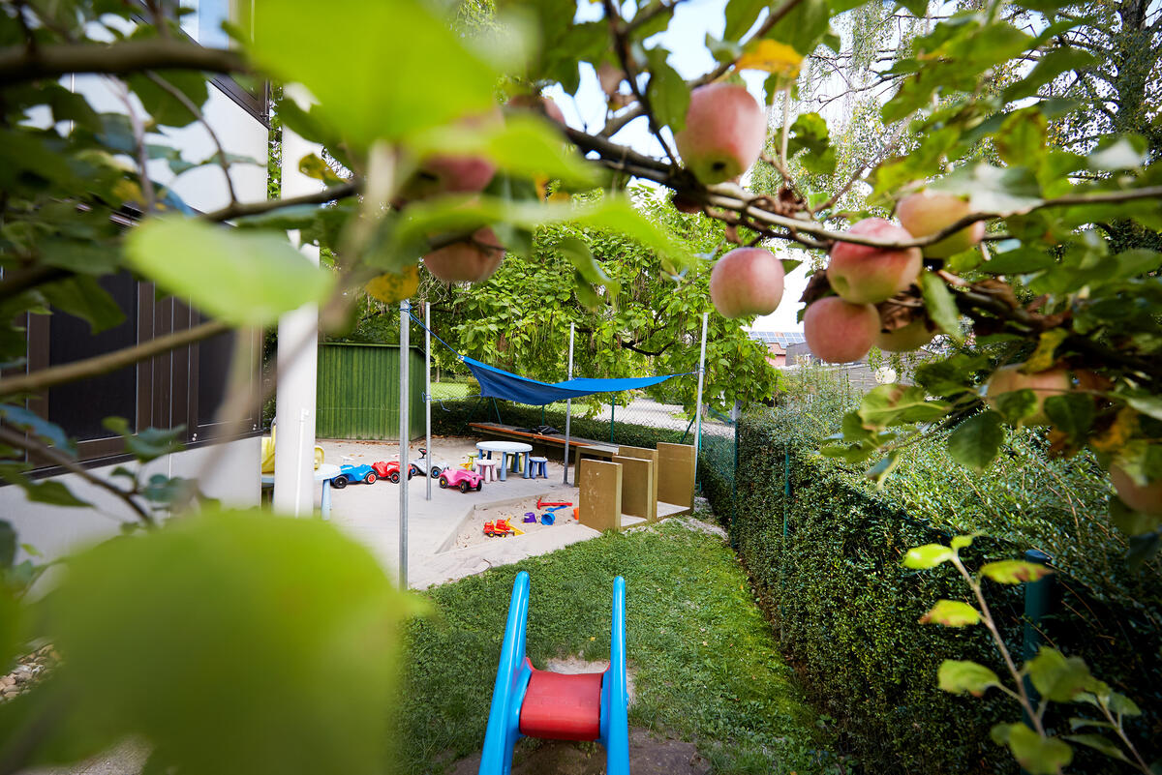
1. Let me know the depth of the red apple at (721, 133). Measure in millimeters.
441
2. How far is the spot at (1057, 269) from where the picture was taken, in millimeters?
445
3. From the camera, how far is the spot at (384, 605), in millimeters?
329
4. Along the viewing direction, how far away is the spot at (306, 34), in millimeters?
326
5. If you measured straight from the red apple at (721, 133) to the spot at (306, 34) with a ruler, what would you get, in millimeters?
262
6. What's the 3D distance the spot at (79, 608) to the spot at (1057, 269), in millimeters?
622
7. Estimate the distance between the camera and the spot at (79, 608). Measure in millimeters.
320
